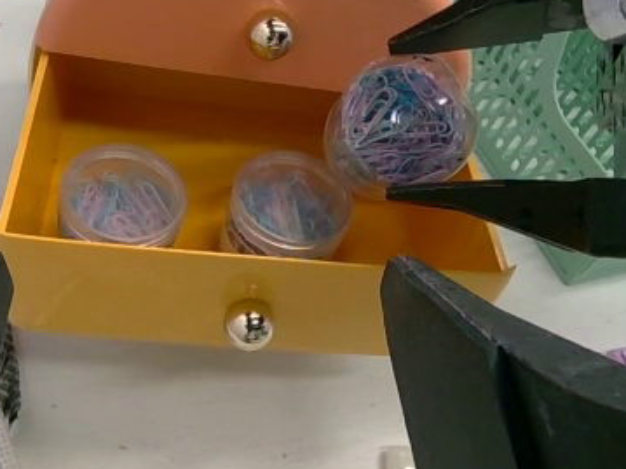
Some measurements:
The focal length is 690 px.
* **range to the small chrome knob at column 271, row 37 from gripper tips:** 7.1 in.
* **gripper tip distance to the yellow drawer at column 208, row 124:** 11.0 in.
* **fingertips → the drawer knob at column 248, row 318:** 6.0 in.
